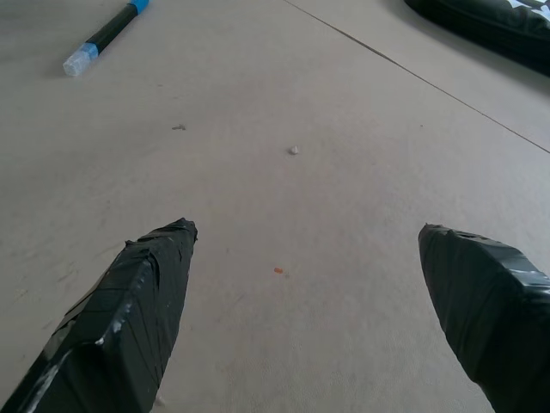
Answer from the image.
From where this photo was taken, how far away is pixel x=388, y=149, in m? 0.239 metres.
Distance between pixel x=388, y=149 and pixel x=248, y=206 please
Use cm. Around 11.4 centimetres, point to point.
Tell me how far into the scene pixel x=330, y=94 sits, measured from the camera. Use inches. It's 10.8 inches away.
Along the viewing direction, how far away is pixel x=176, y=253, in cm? The camera is 8.6 centimetres from pixel x=176, y=253.
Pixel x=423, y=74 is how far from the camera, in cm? I'd say 30.8 centimetres.
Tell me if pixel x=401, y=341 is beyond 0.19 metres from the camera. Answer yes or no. No.
